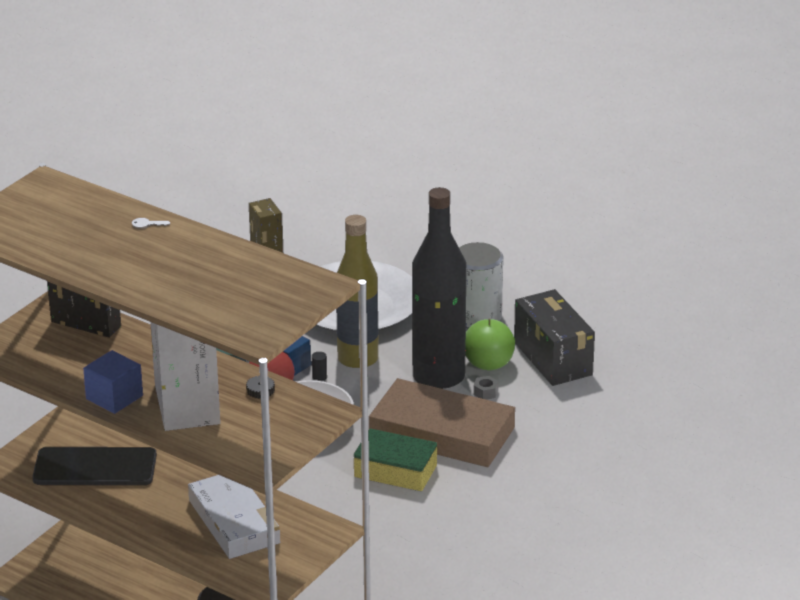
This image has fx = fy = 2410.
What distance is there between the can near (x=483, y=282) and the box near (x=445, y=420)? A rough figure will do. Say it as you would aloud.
One foot
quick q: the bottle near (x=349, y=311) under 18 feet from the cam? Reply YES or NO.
YES
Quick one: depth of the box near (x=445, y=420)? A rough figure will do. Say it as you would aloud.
Eleven feet
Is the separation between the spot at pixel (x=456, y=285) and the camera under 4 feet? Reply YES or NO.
NO
